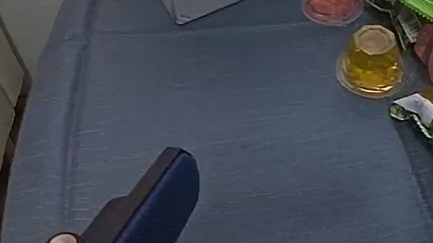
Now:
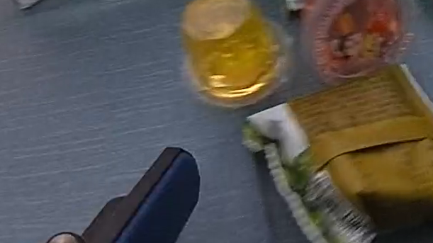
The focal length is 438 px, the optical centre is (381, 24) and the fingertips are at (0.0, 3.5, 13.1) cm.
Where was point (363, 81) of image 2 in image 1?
out of view
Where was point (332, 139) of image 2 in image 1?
out of view
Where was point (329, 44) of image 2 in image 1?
out of view
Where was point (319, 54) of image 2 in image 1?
out of view
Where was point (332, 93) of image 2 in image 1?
out of view
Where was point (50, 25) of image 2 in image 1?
[210, 39]
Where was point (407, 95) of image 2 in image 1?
out of view
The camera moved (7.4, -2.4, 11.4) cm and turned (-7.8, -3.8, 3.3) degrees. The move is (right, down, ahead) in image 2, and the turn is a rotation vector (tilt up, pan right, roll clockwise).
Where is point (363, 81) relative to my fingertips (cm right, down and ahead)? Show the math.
Match in image 1: out of view, so can't triangulate
Depth by eye: about 15.7 cm
Right of the camera = (x - centre x) * depth / focal length = (363 - 381) * 15.7 / 438 = -0.6 cm
Down from the camera = (y - centre y) * depth / focal length = (81 - 24) * 15.7 / 438 = 2.0 cm
Offset = (right, down, depth) - fingertips = (-0.6, 2.0, 15.7) - (0.0, 3.5, 13.1) = (-0.6, -1.5, 2.6) cm
Between the fingers? no
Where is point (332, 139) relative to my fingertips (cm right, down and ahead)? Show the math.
Match in image 1: out of view, so can't triangulate
Depth by eye: about 13.1 cm
Right of the camera = (x - centre x) * depth / focal length = (332 - 381) * 13.1 / 438 = -1.5 cm
Down from the camera = (y - centre y) * depth / focal length = (139 - 24) * 13.1 / 438 = 3.4 cm
Offset = (right, down, depth) - fingertips = (-1.5, 3.4, 13.1) - (0.0, 3.5, 13.1) = (-1.5, -0.1, 0.0) cm
Between the fingers? yes
